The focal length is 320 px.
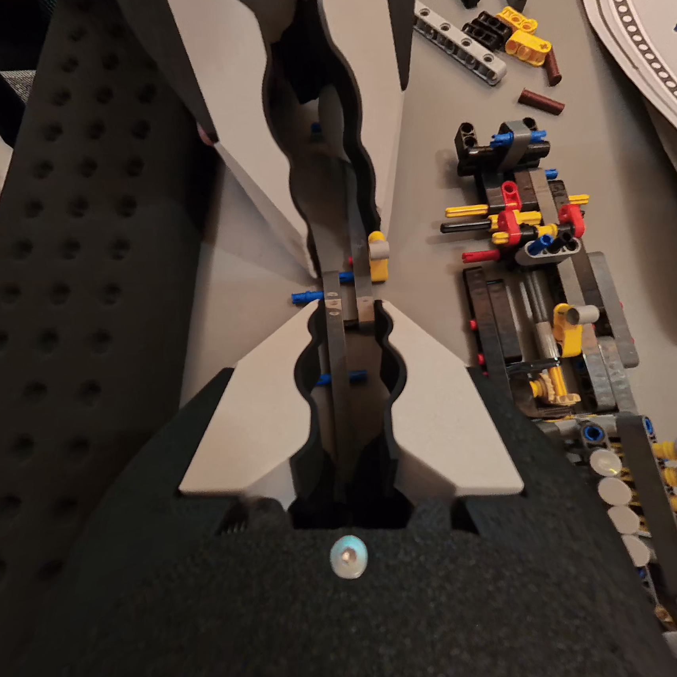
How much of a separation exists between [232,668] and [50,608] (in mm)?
132

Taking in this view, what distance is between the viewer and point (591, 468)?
0.099 meters

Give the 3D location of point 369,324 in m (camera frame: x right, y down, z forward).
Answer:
(0.015, -0.006, 0.149)

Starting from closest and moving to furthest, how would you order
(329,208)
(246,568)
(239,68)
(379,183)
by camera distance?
(246,568) → (239,68) → (379,183) → (329,208)

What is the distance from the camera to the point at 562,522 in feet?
0.182

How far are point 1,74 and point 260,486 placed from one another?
0.507 metres

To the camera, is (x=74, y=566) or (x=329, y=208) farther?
(x=329, y=208)

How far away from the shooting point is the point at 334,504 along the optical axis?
13.6 centimetres

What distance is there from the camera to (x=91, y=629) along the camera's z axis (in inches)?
1.88

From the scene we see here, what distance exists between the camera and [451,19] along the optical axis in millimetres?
187

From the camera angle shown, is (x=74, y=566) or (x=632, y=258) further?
(x=632, y=258)

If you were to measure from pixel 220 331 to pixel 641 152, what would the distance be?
0.767ft

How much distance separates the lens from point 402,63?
0.390 ft

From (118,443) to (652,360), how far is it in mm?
231

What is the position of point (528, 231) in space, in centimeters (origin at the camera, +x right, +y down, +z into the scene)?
(7.9, -4.4, 12.9)

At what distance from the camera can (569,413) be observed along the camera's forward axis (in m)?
0.126

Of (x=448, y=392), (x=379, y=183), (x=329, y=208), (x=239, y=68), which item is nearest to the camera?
(x=448, y=392)

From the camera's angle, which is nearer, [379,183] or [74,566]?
[74,566]

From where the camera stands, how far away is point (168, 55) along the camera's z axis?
103 mm

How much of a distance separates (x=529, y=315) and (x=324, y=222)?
11.2 centimetres

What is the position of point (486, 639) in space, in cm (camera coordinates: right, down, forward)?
(1.9, 3.9, 4.1)

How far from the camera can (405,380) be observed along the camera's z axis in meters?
0.089

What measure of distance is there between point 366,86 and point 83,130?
0.147 meters
